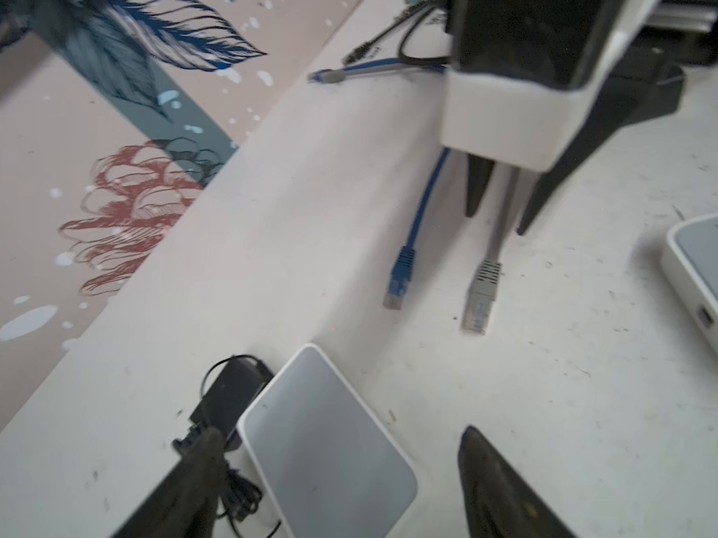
Input: Determine the distance from pixel (225, 433) to pixel (488, 248). Measure in m. Number only.
Output: 0.209
Input: Could you tell me how far apart pixel (259, 111) and the switch at (327, 456) really are? Measure in m. Number only.
Output: 0.526
Input: Measure the straight-line distance from pixel (400, 68) to pixel (95, 301). Measure in m. Number only.
Output: 0.516
Input: Verify: the switch at (327, 456) has smaller depth from the camera than pixel (274, 260). True or false?
Output: true
Input: Order pixel (488, 248) and pixel (259, 111) by distance to the camera: which is closest?
Output: pixel (488, 248)
Input: What is the distance between the camera and pixel (225, 433)? Measure in m. Number only.
Output: 0.224
Input: how far away is pixel (400, 68) from the camera in this shot
Measure in m. Number only.
Output: 0.398
Input: Between pixel (174, 337) and pixel (95, 301), how much farther out is the latter? Measure in m. Number only.
Output: 0.129
